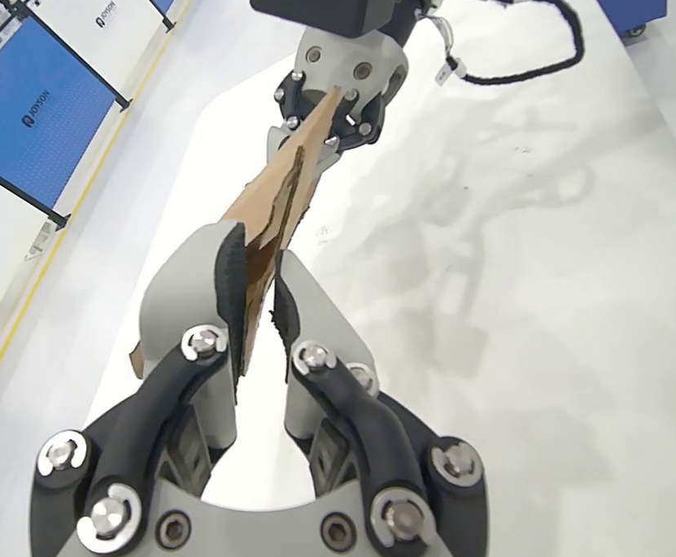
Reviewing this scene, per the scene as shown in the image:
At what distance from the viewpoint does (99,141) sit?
9.920 feet

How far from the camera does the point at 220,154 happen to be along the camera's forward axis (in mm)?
604

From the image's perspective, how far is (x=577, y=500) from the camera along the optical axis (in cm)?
23.7

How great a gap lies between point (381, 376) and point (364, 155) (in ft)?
0.82

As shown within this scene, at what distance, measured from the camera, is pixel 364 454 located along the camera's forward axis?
73mm

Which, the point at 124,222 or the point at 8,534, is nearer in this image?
the point at 8,534

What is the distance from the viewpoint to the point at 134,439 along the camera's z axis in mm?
66

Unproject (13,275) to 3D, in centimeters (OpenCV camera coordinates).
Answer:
(-225.5, -1.0, 231.4)

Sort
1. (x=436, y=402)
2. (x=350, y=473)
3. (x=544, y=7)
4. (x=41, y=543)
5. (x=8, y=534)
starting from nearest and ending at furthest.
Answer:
(x=41, y=543), (x=350, y=473), (x=436, y=402), (x=544, y=7), (x=8, y=534)

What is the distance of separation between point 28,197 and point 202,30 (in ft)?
7.01

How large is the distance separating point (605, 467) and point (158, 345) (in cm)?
25.5

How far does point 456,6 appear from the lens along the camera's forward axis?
1.660 ft

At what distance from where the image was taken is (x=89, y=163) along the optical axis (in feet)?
9.56

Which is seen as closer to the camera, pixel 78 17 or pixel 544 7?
pixel 544 7

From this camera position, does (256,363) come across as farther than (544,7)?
No

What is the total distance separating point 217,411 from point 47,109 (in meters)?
3.62

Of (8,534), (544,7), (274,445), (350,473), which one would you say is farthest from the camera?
(8,534)

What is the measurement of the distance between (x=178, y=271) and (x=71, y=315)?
230.1 centimetres

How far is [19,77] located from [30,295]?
169.0 centimetres

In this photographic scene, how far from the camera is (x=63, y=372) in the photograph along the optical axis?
1.67 metres

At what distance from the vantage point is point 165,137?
2.46 m

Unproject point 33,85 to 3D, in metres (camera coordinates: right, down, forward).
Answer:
(-2.321, -1.502, 2.496)

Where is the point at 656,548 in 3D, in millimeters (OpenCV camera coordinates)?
(158, 134, 213)
